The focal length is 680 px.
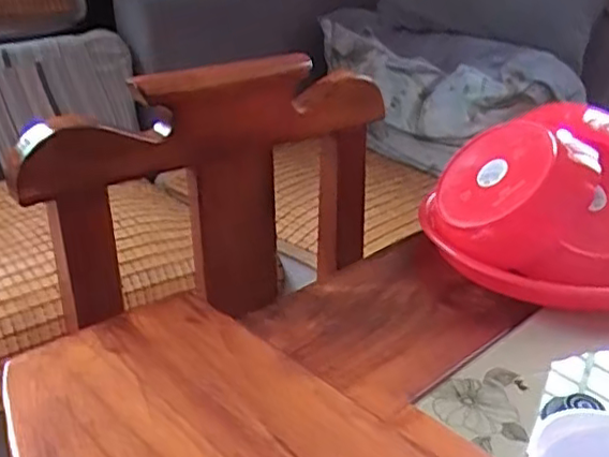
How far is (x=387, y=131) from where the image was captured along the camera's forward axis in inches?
82.11

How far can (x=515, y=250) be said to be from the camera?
25.52 inches

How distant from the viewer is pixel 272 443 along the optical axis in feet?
1.562

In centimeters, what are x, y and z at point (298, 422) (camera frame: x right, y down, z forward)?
(-0.4, 14.3, 50.1)

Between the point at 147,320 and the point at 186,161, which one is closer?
the point at 147,320

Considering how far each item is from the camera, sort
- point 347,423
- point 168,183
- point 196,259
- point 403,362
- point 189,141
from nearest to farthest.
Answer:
1. point 347,423
2. point 403,362
3. point 189,141
4. point 196,259
5. point 168,183

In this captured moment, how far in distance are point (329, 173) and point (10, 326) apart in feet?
2.070

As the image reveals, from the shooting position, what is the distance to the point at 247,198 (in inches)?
34.85

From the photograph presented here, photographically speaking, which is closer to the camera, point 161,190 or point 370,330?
point 370,330

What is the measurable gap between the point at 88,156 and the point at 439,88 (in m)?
1.392

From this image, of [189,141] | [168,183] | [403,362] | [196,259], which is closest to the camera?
[403,362]

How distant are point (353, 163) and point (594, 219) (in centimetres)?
41.7

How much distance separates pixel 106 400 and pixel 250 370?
4.50 inches

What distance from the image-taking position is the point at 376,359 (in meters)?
0.566

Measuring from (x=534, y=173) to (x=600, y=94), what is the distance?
162.1 cm

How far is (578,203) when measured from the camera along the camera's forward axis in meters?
0.651

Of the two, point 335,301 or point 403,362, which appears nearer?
point 403,362

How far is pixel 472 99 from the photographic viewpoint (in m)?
1.785

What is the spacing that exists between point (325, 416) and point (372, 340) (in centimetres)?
10.3

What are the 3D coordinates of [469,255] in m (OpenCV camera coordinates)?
(0.168, 0.028, 0.688)

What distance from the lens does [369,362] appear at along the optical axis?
1.852 feet

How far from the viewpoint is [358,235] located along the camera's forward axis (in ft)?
3.640

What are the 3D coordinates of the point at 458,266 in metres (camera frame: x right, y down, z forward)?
(0.162, 0.040, 0.711)
